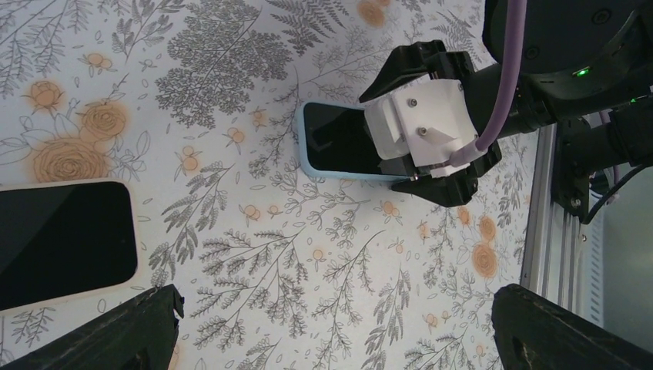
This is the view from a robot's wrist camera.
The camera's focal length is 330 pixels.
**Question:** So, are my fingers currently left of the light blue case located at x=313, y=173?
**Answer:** no

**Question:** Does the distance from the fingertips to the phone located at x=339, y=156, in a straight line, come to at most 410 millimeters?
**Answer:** yes

